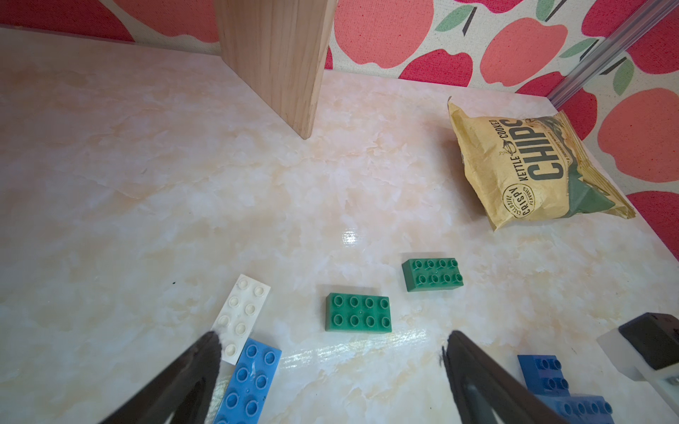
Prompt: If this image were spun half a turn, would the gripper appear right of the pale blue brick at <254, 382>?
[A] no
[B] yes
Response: [A]

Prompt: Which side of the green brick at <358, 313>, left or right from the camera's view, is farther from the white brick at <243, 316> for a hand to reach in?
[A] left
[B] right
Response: [B]

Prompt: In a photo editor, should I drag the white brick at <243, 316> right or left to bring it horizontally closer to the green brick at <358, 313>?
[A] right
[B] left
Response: [A]

